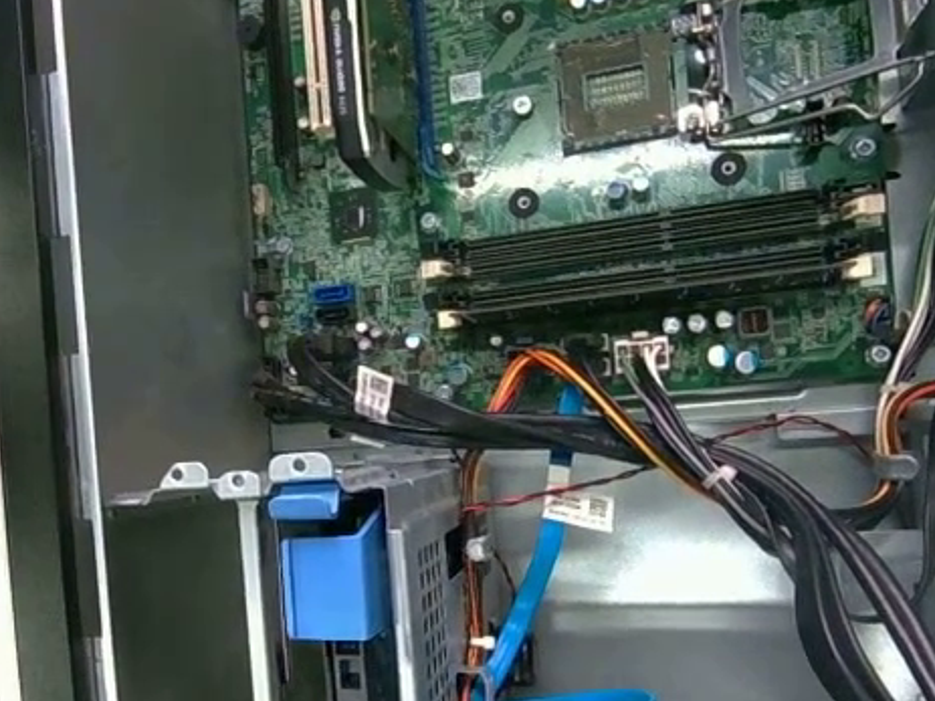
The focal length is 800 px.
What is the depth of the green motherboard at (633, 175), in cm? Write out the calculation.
Real size: about 24.7 cm
Edge pixels: (253, 175), (885, 175)
Apparent size = 885 - 253 = 632 px
Distance = focal length * real size / apparent size = 800 * 24.7 / 632 = 31.3 cm
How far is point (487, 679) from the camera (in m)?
0.262
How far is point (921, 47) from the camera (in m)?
0.252
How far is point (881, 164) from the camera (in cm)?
27.7
